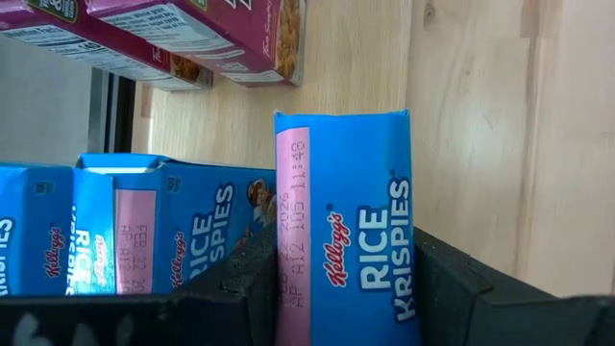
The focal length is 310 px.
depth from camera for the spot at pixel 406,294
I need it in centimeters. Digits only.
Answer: 7.9
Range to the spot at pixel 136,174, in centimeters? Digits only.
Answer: 10.1
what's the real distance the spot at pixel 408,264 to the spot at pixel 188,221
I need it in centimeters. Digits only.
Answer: 8.2
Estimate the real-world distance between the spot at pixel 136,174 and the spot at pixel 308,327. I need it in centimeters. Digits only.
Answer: 7.2
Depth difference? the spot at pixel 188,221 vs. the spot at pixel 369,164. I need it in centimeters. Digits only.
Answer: 4.0
